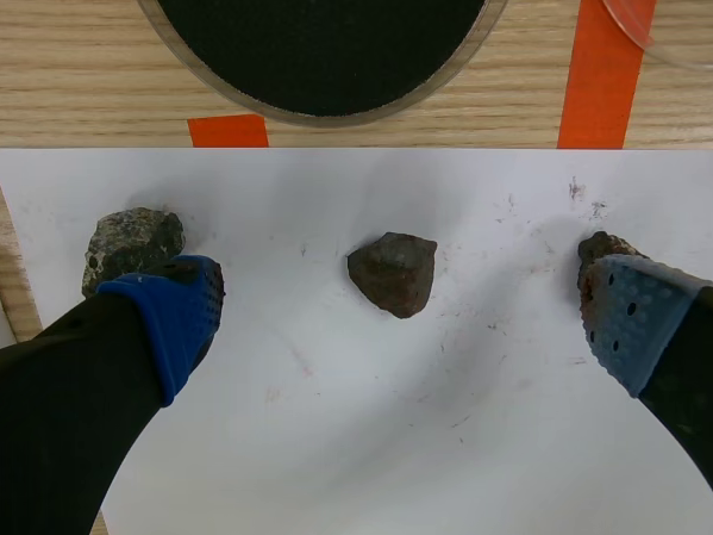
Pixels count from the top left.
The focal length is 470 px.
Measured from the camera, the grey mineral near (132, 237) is 12 centimeters away.
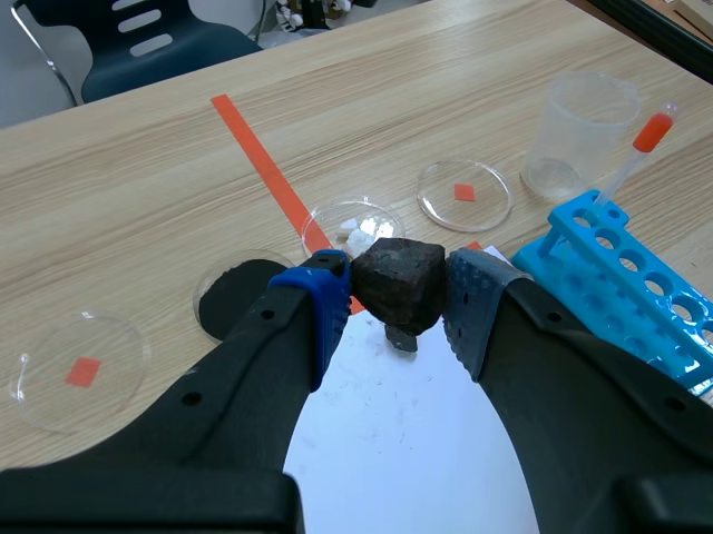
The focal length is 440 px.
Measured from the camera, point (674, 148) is 47 centimeters away.
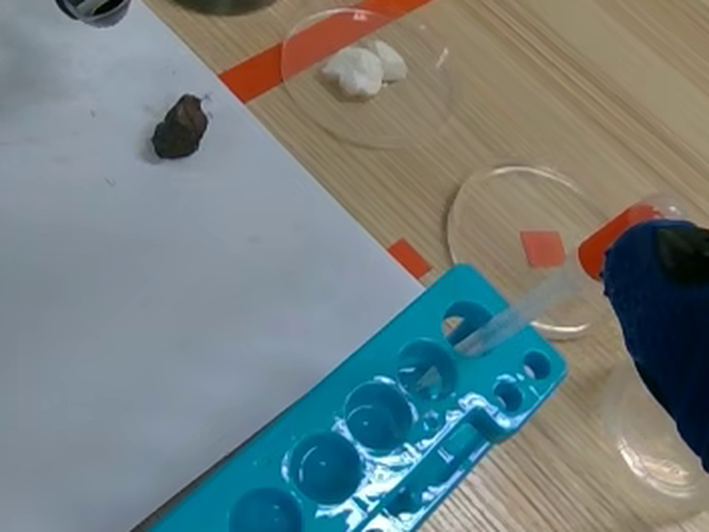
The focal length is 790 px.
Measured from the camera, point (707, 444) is 9 centimeters away.
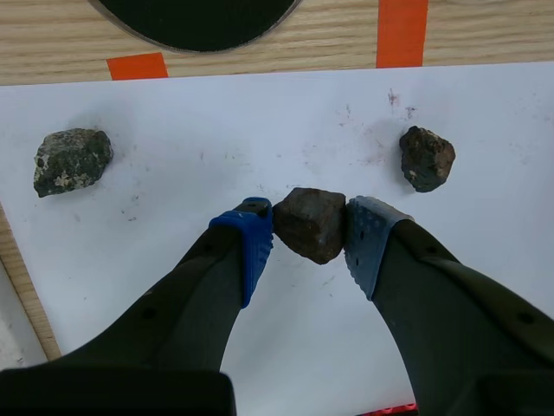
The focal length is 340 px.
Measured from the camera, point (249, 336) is 18 centimeters away.
